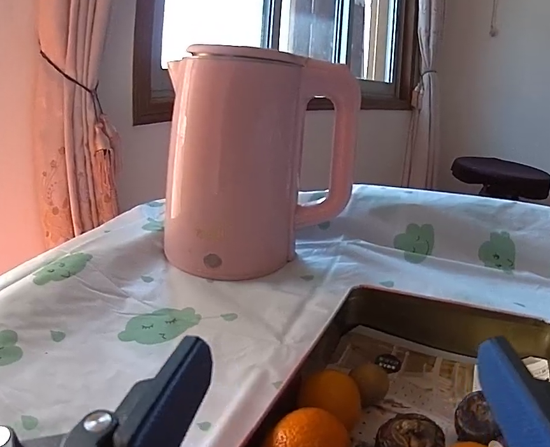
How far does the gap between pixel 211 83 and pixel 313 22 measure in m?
1.544

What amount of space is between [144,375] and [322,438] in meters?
0.143

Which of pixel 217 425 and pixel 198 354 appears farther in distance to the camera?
pixel 217 425

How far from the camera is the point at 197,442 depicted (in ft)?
0.617

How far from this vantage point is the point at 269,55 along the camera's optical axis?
1.045ft

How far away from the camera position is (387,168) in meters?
2.199

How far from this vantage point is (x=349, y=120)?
36.7 centimetres

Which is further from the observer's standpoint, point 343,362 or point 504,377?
point 343,362

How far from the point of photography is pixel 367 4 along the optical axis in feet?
6.331

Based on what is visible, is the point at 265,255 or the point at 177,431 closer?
the point at 177,431

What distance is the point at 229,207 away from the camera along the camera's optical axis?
0.356 meters

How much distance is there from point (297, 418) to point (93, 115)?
0.844 meters

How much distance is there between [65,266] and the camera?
0.326 m

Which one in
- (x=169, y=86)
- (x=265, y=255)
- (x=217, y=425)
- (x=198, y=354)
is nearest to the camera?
(x=198, y=354)

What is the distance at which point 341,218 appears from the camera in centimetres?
44.5

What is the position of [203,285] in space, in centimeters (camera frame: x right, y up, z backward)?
(-6.7, -5.7, -35.7)

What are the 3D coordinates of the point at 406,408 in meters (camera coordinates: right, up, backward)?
(0.077, -0.113, -0.208)

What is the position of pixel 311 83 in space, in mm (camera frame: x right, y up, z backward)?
(32, 131, -349)

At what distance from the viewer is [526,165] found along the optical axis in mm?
2114

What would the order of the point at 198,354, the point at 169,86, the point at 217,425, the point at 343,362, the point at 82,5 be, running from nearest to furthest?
the point at 198,354 → the point at 217,425 → the point at 343,362 → the point at 82,5 → the point at 169,86

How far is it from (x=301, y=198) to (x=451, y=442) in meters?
0.301

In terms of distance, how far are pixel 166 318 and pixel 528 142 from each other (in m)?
2.517

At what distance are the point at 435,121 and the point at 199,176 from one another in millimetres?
2215
